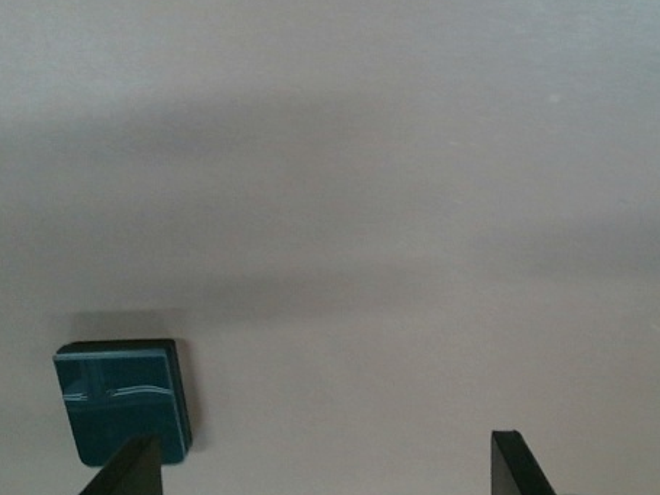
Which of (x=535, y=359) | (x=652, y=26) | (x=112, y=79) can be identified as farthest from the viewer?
(x=535, y=359)

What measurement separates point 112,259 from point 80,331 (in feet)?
0.181

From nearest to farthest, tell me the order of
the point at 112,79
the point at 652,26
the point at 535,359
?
the point at 652,26
the point at 112,79
the point at 535,359

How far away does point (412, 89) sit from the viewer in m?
0.293

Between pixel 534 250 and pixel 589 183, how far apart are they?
47 millimetres

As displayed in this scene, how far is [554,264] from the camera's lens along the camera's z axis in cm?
31.5

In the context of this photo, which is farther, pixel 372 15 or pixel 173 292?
pixel 173 292

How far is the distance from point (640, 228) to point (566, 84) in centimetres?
9.2

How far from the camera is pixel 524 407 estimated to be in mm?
345

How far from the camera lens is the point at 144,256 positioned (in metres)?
0.338

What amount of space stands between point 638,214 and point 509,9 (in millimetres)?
132

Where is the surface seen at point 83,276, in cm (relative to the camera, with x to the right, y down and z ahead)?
(-14.8, 1.7, 34.6)

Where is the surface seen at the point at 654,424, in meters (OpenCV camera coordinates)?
(0.204, 0.111, 0.340)

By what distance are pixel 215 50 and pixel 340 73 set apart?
67mm

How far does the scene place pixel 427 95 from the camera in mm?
293

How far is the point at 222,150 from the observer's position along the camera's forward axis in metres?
0.314

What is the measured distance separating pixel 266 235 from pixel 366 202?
6.1cm

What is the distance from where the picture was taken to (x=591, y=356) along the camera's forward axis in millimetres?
330

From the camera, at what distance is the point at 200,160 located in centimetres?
31.6

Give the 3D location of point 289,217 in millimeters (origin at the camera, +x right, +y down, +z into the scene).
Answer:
(-23, -17, 322)

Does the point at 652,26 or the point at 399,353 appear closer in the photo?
the point at 652,26

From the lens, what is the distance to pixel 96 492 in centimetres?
12.3

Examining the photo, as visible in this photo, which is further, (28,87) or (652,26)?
(28,87)
